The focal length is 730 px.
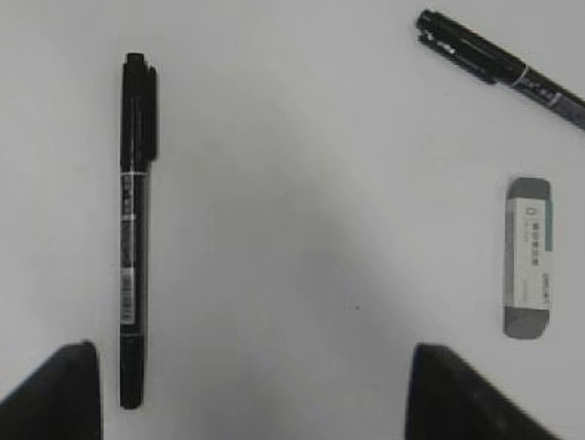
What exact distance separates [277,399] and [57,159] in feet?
0.43

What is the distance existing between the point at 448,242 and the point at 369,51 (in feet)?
0.29

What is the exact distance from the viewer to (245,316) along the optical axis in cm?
29.4

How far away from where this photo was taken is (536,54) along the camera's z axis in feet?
1.06

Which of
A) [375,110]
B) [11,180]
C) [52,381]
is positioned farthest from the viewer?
[375,110]

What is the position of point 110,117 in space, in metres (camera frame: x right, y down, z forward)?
(-0.074, -0.042, 0.291)

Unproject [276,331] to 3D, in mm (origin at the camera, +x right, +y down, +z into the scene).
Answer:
(-7, 45, 296)

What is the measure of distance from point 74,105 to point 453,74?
16.0 centimetres

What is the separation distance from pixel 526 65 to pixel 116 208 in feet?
0.59

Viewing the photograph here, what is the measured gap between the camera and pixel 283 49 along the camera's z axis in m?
0.30

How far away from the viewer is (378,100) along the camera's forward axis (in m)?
0.31

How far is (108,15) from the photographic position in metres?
0.29

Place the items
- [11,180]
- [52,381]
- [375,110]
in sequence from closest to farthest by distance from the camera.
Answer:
1. [52,381]
2. [11,180]
3. [375,110]

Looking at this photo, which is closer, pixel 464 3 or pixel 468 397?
pixel 468 397

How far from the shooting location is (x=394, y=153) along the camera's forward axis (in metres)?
0.31

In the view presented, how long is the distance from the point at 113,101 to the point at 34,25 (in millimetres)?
44

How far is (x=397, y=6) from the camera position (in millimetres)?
315

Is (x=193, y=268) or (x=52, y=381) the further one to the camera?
(x=193, y=268)

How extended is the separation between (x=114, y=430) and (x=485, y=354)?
0.15m

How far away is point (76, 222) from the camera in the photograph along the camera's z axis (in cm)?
28.6

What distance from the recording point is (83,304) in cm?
28.4

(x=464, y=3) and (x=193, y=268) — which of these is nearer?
(x=193, y=268)

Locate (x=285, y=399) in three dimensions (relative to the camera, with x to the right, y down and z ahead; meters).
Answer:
(-0.003, 0.072, 0.295)
